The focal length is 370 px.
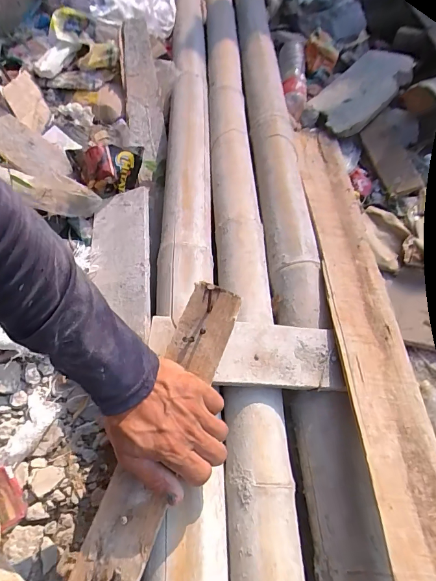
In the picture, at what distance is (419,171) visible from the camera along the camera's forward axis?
2.762 ft

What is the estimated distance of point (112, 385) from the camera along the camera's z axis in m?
0.335

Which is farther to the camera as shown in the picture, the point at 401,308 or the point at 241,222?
the point at 401,308

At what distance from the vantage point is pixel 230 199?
2.048 ft

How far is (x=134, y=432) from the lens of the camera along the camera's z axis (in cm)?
34.2

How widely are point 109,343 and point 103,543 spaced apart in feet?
0.644

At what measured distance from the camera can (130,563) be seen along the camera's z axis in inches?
13.58

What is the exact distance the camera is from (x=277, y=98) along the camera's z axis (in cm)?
76.1

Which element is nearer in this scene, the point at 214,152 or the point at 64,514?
the point at 64,514

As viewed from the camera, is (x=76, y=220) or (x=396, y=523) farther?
(x=76, y=220)

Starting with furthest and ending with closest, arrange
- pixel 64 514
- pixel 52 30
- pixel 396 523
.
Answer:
pixel 52 30, pixel 64 514, pixel 396 523

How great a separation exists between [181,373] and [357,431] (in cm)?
19.6

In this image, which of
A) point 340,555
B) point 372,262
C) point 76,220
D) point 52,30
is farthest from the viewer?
point 52,30

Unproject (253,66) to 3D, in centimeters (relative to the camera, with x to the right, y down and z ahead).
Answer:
(8.0, -50.5, 83.1)

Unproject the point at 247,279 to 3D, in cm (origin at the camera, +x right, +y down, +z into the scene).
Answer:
(4.3, -1.6, 53.9)

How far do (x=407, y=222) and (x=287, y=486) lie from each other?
22.49 inches

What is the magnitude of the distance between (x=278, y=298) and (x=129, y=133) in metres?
0.479

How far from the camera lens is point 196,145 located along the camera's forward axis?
684 mm

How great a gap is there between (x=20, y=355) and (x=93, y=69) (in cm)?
68.5

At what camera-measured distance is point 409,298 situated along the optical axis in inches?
26.83

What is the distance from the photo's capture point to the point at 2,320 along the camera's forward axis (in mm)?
290

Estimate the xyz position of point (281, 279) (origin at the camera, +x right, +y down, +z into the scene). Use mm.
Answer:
(96, -16, 559)

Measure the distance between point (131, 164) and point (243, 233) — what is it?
0.259 m
